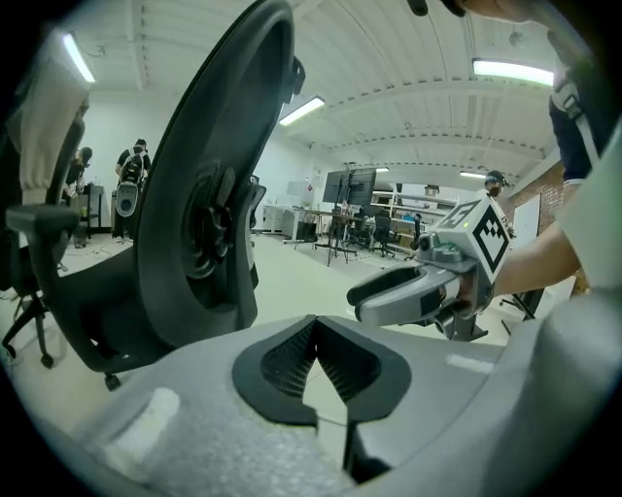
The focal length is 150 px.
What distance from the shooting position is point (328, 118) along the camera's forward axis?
2570 millimetres

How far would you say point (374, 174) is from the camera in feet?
7.539

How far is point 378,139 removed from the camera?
10.227ft

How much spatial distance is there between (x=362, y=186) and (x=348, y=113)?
1513 millimetres

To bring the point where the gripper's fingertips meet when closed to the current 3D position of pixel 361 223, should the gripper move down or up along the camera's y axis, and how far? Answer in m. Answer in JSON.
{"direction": "up", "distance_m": 0.626}

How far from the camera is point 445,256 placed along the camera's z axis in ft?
0.424

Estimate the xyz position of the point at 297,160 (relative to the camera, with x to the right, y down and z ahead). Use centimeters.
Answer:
(-43.1, -239.8, 377.9)

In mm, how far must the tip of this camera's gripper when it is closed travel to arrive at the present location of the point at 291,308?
982

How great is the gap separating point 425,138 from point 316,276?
3.789m

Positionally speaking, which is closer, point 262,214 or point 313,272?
point 313,272

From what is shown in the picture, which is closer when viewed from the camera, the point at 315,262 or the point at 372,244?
the point at 315,262

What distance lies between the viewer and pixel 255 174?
123.42 inches

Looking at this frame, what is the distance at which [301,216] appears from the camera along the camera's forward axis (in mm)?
3529

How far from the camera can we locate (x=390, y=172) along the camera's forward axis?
15.226 ft

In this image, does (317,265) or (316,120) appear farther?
(316,120)

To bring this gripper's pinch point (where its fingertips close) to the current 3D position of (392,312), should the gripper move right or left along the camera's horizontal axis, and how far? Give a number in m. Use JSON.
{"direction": "right", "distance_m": 0.063}

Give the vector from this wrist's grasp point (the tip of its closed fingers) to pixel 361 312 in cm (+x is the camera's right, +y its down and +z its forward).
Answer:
(3.7, 0.9, 1.8)

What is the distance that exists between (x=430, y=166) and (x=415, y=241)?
9.030ft

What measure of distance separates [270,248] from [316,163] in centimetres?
312.9

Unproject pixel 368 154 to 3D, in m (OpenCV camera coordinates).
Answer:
(1.787, -2.934, 4.124)

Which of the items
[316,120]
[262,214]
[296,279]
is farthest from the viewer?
[262,214]

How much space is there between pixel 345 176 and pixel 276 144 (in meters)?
2.070

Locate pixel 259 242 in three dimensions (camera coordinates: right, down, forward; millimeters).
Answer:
(-1048, -70, 2794)

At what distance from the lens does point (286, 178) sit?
3705 mm

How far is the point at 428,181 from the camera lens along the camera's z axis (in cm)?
396.4

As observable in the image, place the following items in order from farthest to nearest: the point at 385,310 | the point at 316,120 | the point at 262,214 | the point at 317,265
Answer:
the point at 262,214 → the point at 316,120 → the point at 317,265 → the point at 385,310

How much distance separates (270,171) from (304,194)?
1.042 m
